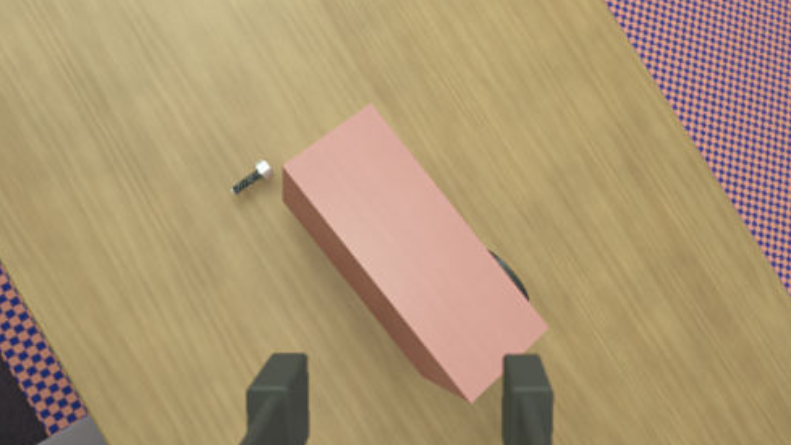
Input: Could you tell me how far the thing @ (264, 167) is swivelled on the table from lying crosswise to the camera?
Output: 39°
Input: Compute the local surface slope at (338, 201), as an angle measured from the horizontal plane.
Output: 0°
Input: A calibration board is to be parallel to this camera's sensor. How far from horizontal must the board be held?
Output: 12°
